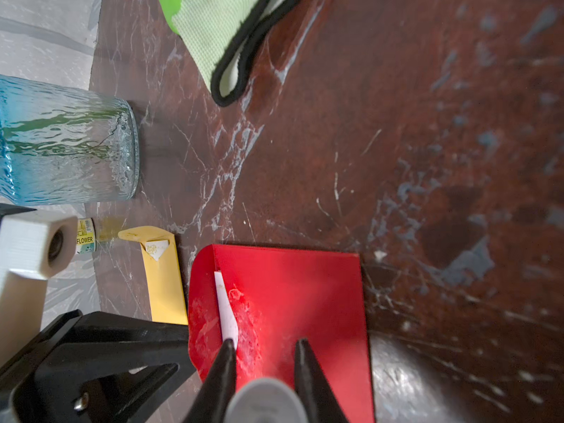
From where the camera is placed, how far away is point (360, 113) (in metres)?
0.096

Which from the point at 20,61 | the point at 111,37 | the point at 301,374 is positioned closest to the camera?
the point at 301,374

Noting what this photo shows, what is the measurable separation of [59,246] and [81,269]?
67.7 cm

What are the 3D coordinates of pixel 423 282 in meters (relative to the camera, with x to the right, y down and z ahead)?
(0.049, 0.023, 0.087)

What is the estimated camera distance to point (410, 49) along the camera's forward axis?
8.3cm

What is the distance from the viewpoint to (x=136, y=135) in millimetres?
266

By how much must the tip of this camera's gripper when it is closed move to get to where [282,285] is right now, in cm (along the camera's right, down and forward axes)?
(0.7, -1.4, 3.5)

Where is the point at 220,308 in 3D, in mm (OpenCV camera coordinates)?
(-45, 65, 167)

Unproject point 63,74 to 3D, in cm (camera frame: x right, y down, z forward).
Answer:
(-43.2, -25.3, 43.8)

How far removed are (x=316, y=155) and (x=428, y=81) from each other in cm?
4.6

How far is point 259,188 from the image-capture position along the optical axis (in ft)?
0.454

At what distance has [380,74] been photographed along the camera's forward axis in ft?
0.295

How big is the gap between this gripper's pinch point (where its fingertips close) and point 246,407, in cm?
3.2

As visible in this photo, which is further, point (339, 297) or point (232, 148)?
point (232, 148)

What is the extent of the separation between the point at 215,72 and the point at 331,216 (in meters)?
0.090

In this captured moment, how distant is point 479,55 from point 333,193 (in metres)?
0.059

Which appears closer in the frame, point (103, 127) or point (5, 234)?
point (5, 234)

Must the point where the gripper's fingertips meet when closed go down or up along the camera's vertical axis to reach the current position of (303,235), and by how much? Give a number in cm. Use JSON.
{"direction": "up", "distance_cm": 4.0}

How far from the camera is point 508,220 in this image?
0.235 feet

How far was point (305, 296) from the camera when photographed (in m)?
0.120

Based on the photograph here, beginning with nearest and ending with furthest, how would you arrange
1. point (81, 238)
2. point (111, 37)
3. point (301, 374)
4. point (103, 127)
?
point (301, 374) → point (103, 127) → point (111, 37) → point (81, 238)

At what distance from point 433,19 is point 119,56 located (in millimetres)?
356

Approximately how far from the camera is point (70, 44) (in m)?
0.397

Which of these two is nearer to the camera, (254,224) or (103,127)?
(254,224)

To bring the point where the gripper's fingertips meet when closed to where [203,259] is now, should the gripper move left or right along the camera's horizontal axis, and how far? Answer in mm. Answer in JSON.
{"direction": "left", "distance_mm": 48}

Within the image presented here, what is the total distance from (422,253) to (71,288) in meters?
0.829

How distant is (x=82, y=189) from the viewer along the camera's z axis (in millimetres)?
249
